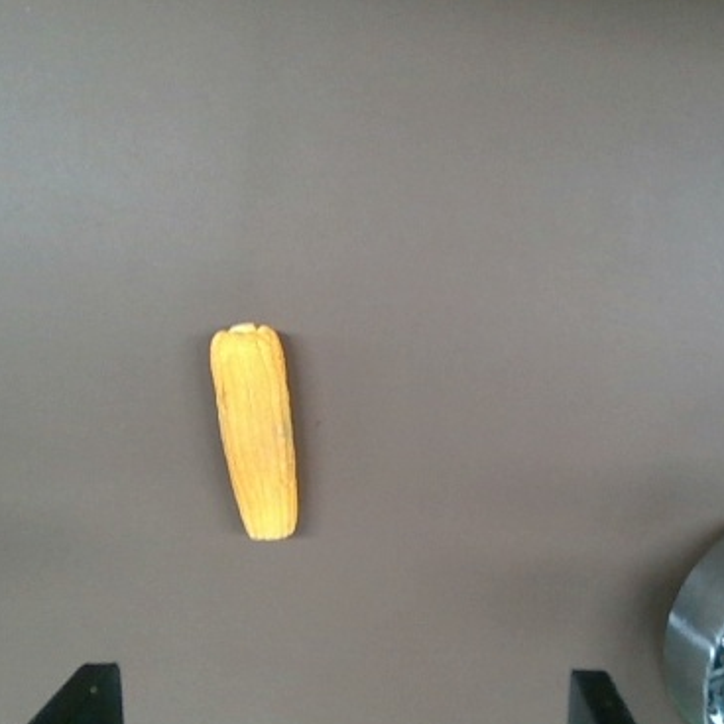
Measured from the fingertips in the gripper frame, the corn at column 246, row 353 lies 3.6 inches left, 2.2 inches up and 14.4 inches forward.
